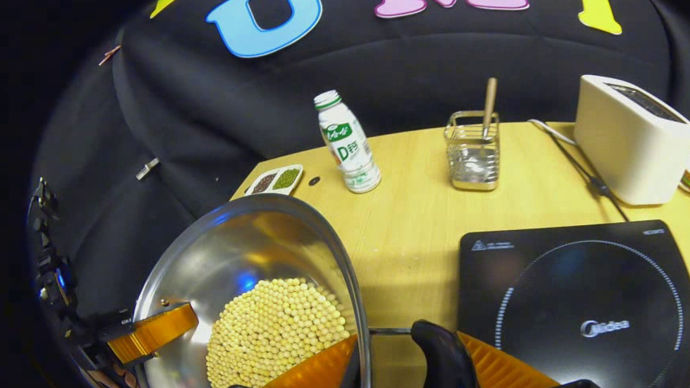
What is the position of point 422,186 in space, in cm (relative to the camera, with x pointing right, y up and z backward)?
(12.9, 1.6, -41.8)

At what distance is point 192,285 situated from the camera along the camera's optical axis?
0.213 m

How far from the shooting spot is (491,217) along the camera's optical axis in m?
0.309

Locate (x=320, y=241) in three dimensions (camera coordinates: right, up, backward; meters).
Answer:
(-0.016, -0.034, -0.162)

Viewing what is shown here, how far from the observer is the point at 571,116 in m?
0.485

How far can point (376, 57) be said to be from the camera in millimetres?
567

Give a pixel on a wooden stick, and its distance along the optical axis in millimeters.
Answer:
(490, 103), 334 millimeters

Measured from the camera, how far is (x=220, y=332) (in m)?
0.201

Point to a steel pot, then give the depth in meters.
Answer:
(245, 251), 0.223 meters

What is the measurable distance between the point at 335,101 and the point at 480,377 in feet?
1.283

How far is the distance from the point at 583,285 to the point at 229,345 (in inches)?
13.44

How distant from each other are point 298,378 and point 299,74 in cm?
75.0

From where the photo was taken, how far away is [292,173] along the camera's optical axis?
1.939ft

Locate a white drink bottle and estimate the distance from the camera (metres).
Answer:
[349,144], 0.397 metres

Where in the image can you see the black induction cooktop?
(580,307)

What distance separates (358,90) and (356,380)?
0.699 m

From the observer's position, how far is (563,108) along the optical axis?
482 millimetres

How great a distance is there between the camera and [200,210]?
893 millimetres

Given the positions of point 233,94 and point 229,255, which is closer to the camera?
point 229,255

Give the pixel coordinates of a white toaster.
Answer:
[632, 140]

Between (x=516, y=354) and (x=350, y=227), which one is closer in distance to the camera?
(x=516, y=354)
